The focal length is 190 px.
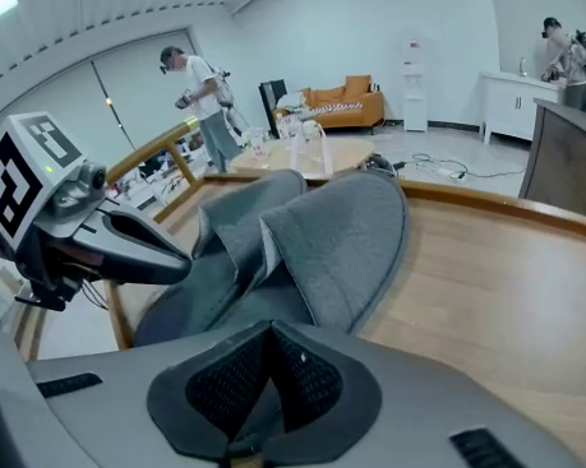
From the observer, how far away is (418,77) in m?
1.689

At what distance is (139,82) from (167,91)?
0.486 m

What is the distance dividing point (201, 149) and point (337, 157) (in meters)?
2.914

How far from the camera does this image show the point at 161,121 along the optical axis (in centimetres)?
245.8

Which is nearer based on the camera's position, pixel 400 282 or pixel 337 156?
pixel 400 282

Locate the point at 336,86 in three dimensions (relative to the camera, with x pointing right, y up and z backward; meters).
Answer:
(0.737, 2.334, -2.598)

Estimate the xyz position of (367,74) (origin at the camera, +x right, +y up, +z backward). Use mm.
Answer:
(1115, 2263, -2224)

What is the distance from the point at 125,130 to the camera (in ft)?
6.898

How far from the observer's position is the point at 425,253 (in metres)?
0.144

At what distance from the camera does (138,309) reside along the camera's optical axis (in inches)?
7.04

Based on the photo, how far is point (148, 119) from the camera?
90.46 inches

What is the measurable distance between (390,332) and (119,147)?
3649 millimetres

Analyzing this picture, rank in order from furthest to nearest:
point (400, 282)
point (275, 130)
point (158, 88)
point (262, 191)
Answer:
point (275, 130) → point (158, 88) → point (262, 191) → point (400, 282)

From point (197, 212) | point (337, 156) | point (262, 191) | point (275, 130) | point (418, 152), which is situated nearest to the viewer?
point (262, 191)

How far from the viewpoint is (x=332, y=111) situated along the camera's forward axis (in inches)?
96.08

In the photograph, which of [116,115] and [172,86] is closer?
[116,115]

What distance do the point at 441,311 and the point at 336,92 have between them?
3335 mm

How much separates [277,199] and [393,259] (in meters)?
0.129

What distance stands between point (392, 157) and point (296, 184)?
6.301ft

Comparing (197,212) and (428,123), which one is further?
(428,123)

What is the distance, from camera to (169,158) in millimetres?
2607

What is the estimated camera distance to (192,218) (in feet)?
1.020

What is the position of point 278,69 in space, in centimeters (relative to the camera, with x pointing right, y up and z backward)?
(-19.0, 302.1, -288.0)
